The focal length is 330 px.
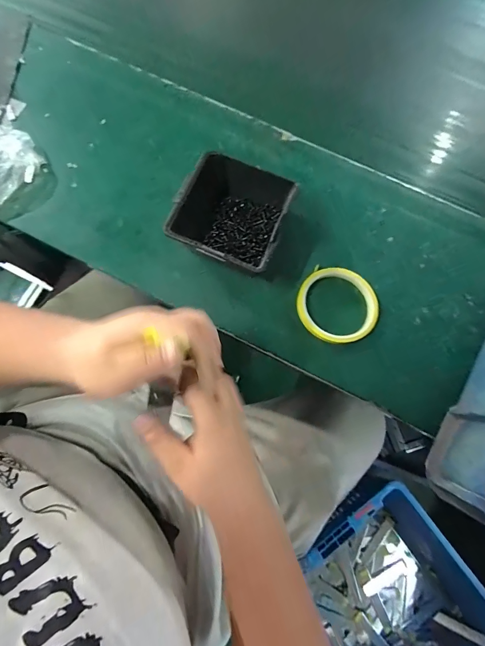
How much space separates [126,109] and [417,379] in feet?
1.704

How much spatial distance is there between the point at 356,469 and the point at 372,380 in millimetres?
239

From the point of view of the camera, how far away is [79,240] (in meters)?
0.408

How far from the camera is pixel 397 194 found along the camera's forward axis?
433mm

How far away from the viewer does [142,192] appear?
1.409 ft

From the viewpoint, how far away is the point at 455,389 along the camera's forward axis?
362mm

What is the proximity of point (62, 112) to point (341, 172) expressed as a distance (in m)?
0.396

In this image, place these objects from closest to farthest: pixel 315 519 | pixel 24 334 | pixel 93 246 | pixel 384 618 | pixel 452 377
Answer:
pixel 24 334, pixel 452 377, pixel 93 246, pixel 315 519, pixel 384 618

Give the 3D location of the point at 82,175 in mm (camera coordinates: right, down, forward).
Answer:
(-217, -199, 441)

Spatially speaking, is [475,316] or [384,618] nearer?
[475,316]

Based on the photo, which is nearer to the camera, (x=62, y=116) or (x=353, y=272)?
(x=353, y=272)

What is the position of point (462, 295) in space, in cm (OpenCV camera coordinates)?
(27.2, -3.4, 40.3)

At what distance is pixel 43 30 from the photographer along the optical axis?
505 millimetres

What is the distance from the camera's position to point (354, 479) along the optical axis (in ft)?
1.737

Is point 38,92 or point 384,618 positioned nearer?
point 38,92

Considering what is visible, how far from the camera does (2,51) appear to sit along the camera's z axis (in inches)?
18.61

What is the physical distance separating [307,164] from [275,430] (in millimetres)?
378

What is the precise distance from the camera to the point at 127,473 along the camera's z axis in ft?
1.154

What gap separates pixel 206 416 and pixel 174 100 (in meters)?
0.435

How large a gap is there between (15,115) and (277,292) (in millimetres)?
455

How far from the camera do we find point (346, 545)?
0.972 m

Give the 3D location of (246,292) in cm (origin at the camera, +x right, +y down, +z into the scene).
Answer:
(0.5, -3.7, 40.0)

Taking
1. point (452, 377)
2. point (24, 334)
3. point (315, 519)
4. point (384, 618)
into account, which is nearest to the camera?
point (24, 334)
